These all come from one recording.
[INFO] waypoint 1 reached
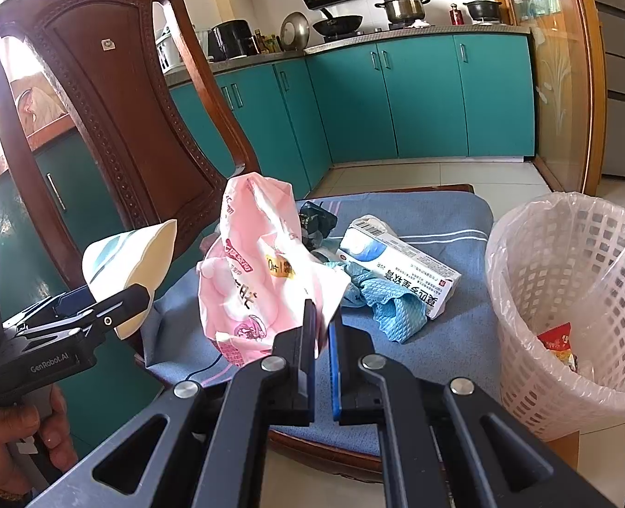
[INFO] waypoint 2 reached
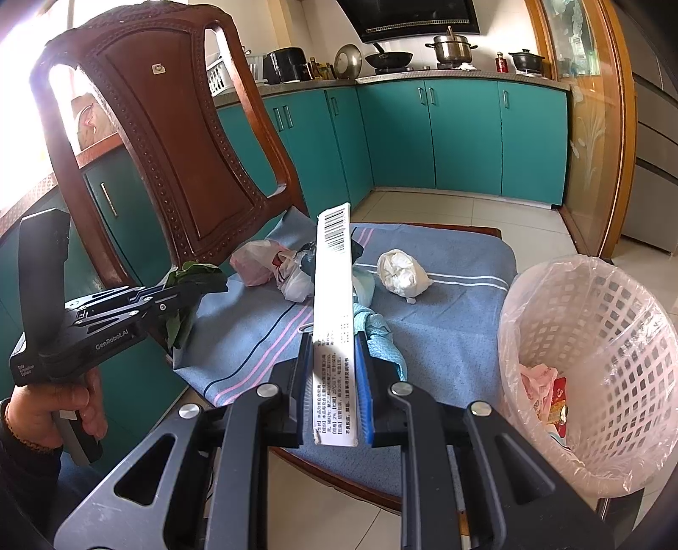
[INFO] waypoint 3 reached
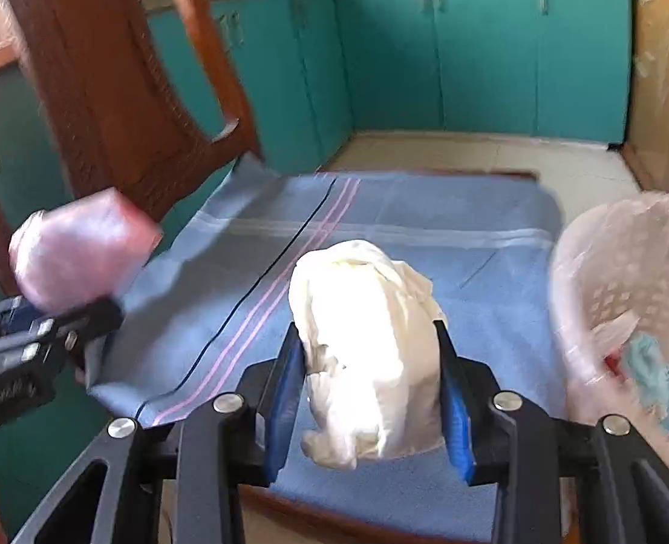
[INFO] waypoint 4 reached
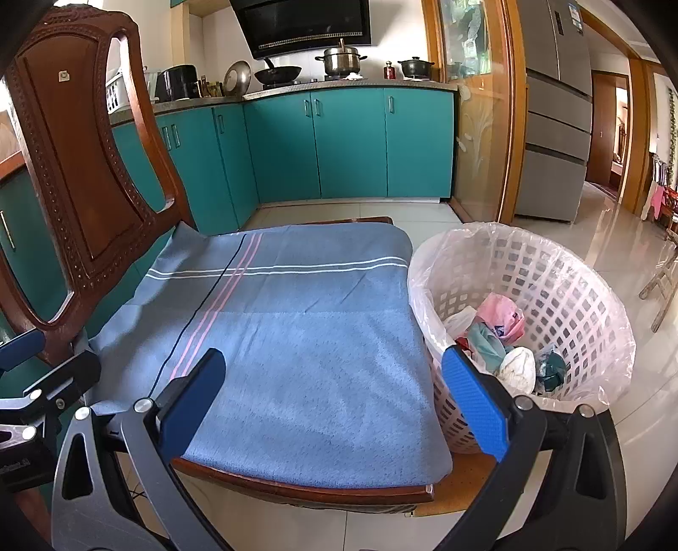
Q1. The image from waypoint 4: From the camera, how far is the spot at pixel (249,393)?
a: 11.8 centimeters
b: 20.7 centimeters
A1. b

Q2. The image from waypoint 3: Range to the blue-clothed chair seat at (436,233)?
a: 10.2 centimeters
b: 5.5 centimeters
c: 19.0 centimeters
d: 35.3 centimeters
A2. d

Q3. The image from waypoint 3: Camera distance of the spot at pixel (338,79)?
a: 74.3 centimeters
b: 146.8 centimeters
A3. b

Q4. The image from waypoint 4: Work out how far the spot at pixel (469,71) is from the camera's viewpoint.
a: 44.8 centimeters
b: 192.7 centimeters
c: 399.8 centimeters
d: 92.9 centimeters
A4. d

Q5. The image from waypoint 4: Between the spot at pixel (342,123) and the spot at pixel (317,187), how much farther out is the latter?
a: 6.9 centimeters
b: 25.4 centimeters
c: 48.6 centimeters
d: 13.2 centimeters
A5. b

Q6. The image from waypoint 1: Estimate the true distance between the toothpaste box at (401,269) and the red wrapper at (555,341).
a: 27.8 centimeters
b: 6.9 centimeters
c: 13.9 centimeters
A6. a

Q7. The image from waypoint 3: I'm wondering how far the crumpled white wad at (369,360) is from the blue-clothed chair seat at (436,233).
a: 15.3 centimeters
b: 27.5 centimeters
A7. b

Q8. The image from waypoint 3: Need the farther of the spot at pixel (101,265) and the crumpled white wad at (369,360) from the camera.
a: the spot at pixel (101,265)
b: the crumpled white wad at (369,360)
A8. a

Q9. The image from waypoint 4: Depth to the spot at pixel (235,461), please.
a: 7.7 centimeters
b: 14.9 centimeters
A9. b

